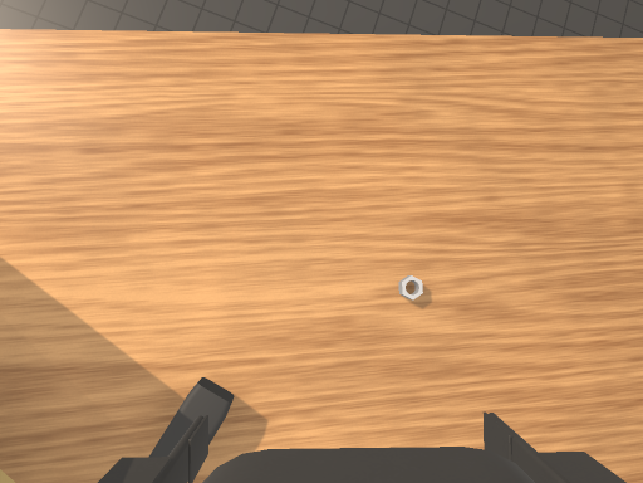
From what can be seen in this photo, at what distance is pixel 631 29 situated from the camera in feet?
0.704

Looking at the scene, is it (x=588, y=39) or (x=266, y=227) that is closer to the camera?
(x=266, y=227)

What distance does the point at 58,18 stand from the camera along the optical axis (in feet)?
0.577

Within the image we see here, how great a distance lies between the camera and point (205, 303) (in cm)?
16.9

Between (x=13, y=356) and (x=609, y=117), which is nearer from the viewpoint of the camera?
(x=13, y=356)

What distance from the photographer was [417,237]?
184mm

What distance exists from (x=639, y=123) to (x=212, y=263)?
0.233 metres

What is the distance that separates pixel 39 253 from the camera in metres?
0.162

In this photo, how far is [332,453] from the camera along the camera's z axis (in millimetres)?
77

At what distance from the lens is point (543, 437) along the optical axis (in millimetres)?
181

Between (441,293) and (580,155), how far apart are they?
105 millimetres

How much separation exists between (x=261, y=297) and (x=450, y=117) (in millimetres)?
127

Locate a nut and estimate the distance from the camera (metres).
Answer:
(417,289), 0.178 metres

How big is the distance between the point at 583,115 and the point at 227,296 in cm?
20.3

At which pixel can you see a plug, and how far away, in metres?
[194,406], 0.151 metres

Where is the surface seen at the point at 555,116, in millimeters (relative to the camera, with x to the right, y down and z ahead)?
(122, -65, 200)

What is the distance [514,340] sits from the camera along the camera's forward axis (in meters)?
0.185

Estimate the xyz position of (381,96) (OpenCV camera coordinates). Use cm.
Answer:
(2.9, -7.1, 18.9)
